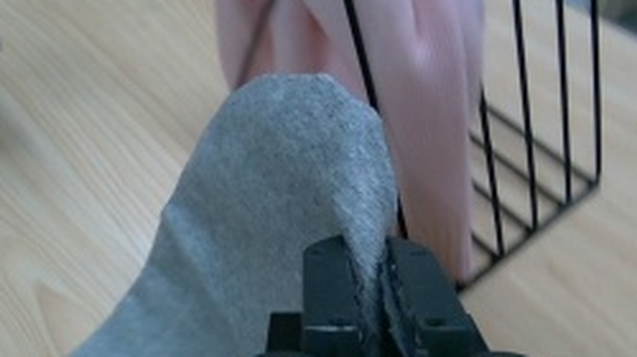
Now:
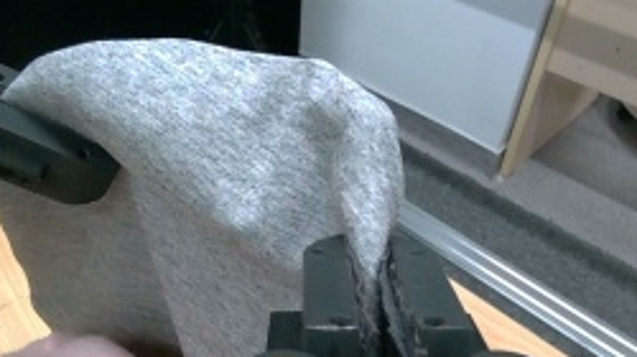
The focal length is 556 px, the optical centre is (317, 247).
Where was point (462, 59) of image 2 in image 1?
out of view
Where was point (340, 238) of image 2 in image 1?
moved
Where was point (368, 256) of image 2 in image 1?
moved
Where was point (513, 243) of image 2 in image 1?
hidden
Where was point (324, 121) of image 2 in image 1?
moved
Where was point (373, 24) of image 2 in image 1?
out of view
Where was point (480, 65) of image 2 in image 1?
out of view
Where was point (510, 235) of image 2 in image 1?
hidden
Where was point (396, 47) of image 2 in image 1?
out of view
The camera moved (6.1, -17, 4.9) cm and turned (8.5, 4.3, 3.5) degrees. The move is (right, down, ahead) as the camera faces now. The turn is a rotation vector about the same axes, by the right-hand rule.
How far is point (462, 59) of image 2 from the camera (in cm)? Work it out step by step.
Match in image 1: out of view, so can't triangulate
Depth ≈ 138.4 cm
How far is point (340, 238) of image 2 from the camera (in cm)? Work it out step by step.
Match in image 1: it moved, so can't triangulate
Depth ≈ 10.7 cm
